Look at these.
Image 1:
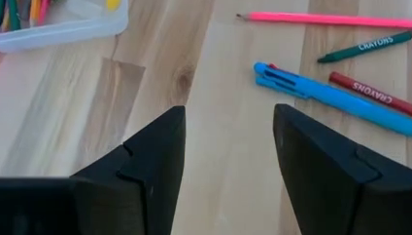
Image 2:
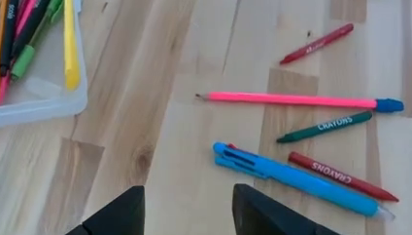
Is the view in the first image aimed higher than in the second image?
no
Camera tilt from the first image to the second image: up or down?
up
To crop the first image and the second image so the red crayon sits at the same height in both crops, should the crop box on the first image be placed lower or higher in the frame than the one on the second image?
higher
